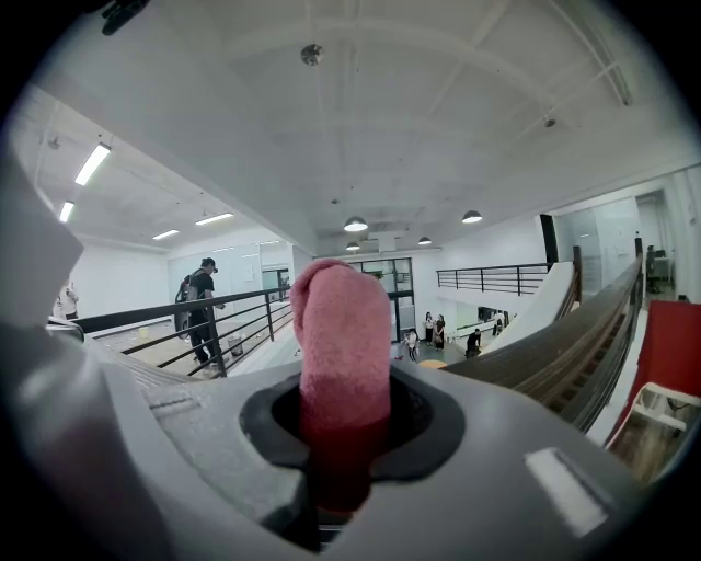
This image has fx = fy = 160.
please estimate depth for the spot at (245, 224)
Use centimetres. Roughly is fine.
443 centimetres.
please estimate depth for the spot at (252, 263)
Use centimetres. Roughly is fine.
427 centimetres.
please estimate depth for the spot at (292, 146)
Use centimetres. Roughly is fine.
247 centimetres.
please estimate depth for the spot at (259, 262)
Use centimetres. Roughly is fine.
430 centimetres.
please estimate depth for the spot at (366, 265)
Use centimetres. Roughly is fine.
775 centimetres.
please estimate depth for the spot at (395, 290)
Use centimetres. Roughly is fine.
780 centimetres.
